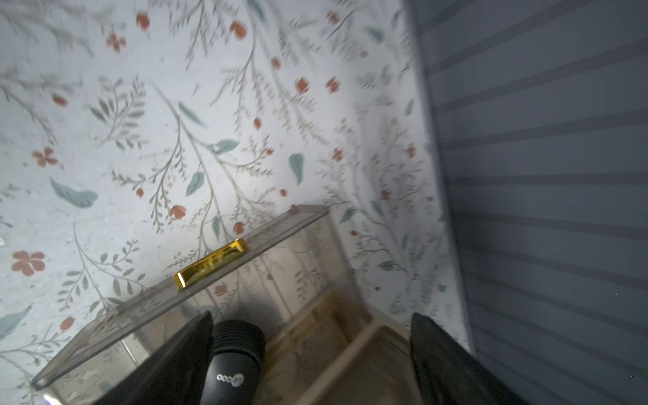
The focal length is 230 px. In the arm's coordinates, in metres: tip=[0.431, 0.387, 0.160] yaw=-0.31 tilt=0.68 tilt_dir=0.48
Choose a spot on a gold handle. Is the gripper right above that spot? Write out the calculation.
Gold handle: at (181, 276)
Where the gripper would land: (242, 254)
Gap right in the picture ≈ -0.052 m
Gap up in the picture ≈ -0.003 m
Picture right, in the arm's axes = (cos(yaw), sin(yaw)) = (cos(-0.31), sin(-0.31)) = (0.952, -0.305)
Picture up, in the arm's axes = (-sin(yaw), cos(yaw)) = (0.305, 0.952)
Move = gap right × picture right + gap up × picture up = -0.052 × (0.952, -0.305) + (-0.003) × (0.305, 0.952) = (-0.050, 0.013) m
New position = tip + move = (0.431, 0.387) + (-0.050, 0.013) = (0.381, 0.400) m
Length of the move = √((-0.050)² + 0.013²) = 0.052 m
Lined up (within 0.02 m)? 0.052 ≥ 0.02, so no
